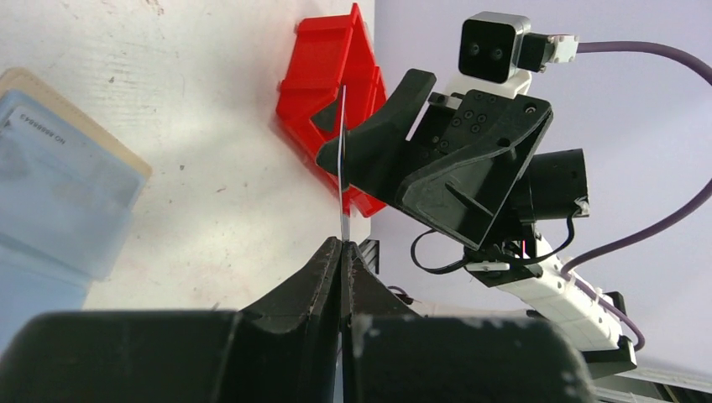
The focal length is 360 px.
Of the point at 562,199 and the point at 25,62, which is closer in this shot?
the point at 25,62

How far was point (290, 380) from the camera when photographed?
0.053 metres

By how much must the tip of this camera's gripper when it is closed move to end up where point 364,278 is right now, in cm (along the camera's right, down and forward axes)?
(0.8, 0.3, -5.0)

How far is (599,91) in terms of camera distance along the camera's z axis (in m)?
0.700

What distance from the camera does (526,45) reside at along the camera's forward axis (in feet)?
0.818

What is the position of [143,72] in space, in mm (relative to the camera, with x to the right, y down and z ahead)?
(-159, -100, 271)

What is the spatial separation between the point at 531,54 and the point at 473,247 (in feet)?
0.470

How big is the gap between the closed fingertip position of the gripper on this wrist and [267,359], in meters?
0.107

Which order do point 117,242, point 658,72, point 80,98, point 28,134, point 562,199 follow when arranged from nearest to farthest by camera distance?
point 28,134 < point 80,98 < point 117,242 < point 562,199 < point 658,72

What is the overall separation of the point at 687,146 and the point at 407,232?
0.573 metres

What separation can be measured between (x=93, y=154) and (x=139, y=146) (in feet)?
0.140

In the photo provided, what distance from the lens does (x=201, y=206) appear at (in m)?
0.340

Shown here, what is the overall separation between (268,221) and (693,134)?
30.80 inches

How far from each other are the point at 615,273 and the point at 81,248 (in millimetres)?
955

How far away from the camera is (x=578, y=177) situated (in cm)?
27.5

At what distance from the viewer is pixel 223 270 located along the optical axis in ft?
1.239

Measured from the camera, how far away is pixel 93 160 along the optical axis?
232mm

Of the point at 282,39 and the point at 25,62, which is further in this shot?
the point at 282,39

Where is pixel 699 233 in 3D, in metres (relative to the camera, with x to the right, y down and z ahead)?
(0.700, 0.056, 0.727)

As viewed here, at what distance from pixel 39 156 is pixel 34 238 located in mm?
47

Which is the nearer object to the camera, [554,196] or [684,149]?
[554,196]

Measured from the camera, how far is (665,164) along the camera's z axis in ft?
2.265

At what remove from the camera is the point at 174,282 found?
31.7 centimetres

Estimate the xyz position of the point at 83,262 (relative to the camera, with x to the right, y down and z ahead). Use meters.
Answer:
(-0.176, 0.037, 0.234)

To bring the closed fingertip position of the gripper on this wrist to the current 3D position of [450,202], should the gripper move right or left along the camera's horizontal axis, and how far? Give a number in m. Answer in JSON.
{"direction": "right", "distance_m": 0.060}

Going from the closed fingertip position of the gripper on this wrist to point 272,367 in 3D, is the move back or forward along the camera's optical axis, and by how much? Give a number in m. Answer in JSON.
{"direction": "back", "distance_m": 0.105}

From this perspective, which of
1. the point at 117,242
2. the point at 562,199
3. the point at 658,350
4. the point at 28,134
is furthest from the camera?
the point at 658,350
